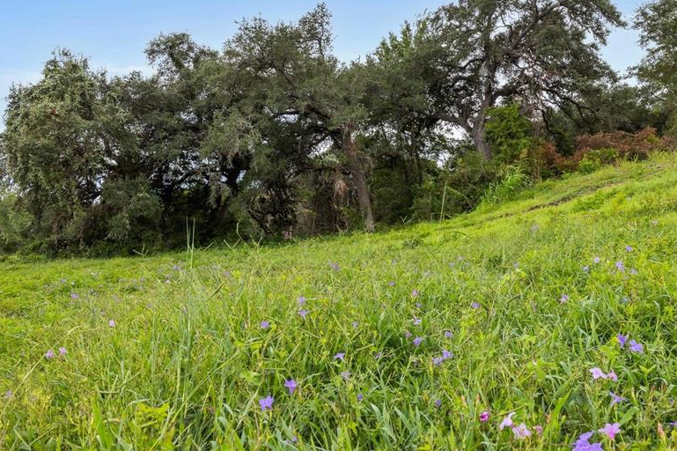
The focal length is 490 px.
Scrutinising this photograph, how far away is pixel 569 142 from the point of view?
1803 cm

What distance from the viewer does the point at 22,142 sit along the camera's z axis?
13.3 m

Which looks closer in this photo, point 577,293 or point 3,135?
point 577,293

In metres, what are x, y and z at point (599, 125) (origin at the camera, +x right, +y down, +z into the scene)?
(10.16, -3.89, 18.83)

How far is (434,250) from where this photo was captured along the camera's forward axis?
5.69 m

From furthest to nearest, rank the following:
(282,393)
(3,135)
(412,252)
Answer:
1. (3,135)
2. (412,252)
3. (282,393)

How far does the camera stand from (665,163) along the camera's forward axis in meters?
10.4

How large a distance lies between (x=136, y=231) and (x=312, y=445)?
53.7 feet

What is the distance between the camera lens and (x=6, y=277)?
33.9 ft

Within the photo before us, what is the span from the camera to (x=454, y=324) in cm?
240

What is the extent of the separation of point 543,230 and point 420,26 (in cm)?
1519

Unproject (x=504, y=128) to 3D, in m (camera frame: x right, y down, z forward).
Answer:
(5.23, -3.06, 15.20)

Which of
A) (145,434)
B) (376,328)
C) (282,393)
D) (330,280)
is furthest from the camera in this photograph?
(330,280)

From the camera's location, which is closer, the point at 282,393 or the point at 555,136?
the point at 282,393

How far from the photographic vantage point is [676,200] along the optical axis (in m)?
6.08

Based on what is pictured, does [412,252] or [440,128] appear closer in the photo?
[412,252]

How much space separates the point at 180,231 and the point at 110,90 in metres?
5.25

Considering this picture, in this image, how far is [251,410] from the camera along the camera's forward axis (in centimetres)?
168

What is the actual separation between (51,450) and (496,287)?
2260 millimetres

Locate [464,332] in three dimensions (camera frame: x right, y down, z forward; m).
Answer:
(0.53, 0.45, 2.04)

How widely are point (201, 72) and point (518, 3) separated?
1109 centimetres

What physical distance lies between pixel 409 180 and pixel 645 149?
7872 mm

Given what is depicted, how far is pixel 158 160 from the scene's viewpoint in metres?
16.4
